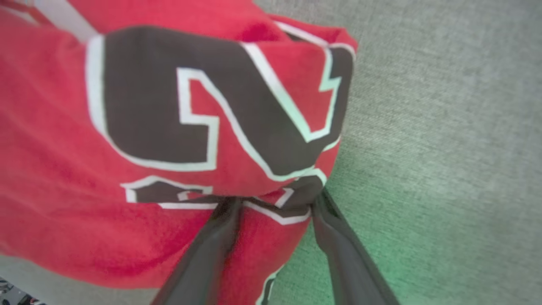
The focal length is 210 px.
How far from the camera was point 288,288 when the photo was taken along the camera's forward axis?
10.0 centimetres

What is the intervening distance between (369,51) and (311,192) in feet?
0.200

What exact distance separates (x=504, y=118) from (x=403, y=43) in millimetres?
51

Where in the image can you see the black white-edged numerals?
[139,115]

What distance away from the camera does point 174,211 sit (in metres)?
0.096

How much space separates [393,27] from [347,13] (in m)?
0.019

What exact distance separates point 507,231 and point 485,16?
8.9 cm

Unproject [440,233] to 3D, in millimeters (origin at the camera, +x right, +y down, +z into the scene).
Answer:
(72, 35, 88)

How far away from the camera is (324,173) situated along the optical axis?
0.084m

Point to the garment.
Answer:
(64, 178)

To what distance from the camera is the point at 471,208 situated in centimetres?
8.5

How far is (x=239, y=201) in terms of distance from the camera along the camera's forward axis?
9.1 centimetres

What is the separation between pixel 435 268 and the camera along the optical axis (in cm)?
8.9

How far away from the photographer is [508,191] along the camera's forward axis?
8.3cm

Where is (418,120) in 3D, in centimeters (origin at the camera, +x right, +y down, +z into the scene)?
(5.9, -1.3, 8.4)

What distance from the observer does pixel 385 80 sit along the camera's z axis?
8.4 centimetres
